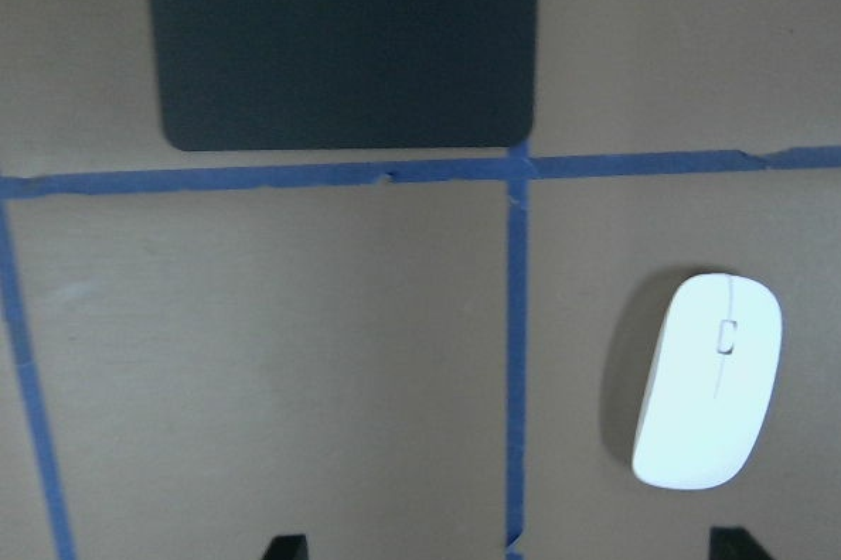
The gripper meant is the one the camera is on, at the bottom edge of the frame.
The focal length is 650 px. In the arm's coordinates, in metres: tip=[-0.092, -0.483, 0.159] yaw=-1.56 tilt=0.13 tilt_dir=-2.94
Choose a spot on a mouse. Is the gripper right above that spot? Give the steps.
Mouse: pixel (712, 372)
Spot straight below the gripper: (472, 351)
Gap right in the image ≈ 0.113 m
Gap up in the image ≈ -0.008 m
Image right, in the arm's axes = (cos(yaw), sin(yaw)) = (cos(-1.56), sin(-1.56)) = (0.011, -1.000)
Image up, in the arm's axes = (-sin(yaw), cos(yaw)) = (1.000, 0.011)
Move = gap right · image right + gap up · image up = 0.113 · (0.011, -1.000) + (-0.008) · (1.000, 0.011) = (-0.007, -0.113) m
Goal = tip + move = (-0.092, -0.483) + (-0.007, -0.113) = (-0.099, -0.596) m
Distance to move = √((-0.007)² + (-0.113)²) = 0.113 m
Lined up (within 0.02 m)? 0.113 ≥ 0.02, so no
